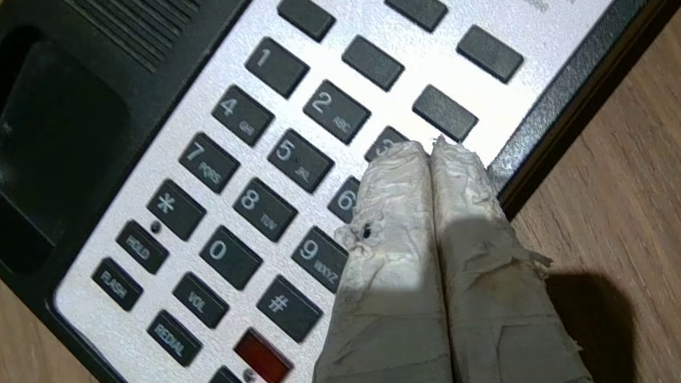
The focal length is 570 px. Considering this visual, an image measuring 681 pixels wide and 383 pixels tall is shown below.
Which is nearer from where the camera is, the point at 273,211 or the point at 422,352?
the point at 422,352

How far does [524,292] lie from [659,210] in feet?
0.350

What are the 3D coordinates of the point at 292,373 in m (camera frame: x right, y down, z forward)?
(-0.012, 0.045, 0.142)

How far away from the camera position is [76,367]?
19.1 cm

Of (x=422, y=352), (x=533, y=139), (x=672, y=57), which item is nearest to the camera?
(x=422, y=352)

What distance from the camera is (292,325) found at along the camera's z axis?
5.61 inches

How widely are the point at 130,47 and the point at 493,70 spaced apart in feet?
0.334

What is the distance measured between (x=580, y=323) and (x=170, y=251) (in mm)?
120

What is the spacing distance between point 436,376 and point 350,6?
10.3 cm

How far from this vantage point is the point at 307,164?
144 millimetres

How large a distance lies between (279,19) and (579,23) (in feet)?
0.247

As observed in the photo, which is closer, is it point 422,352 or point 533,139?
point 422,352

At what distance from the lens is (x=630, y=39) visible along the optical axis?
0.446 ft

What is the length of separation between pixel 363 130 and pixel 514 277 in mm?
67

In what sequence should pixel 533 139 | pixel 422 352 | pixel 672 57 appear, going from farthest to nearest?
pixel 672 57
pixel 533 139
pixel 422 352

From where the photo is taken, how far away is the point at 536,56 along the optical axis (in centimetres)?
13.1

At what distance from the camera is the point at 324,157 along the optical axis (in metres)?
0.143

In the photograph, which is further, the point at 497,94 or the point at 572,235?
the point at 572,235

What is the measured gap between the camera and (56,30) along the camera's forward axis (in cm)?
17.1

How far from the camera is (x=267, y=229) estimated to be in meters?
0.146

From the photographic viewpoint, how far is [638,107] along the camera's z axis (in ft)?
0.556

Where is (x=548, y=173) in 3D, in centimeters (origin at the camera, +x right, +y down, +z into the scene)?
(6.4, -0.6, 17.2)

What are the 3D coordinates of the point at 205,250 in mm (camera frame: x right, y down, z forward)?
(-35, 15, 151)
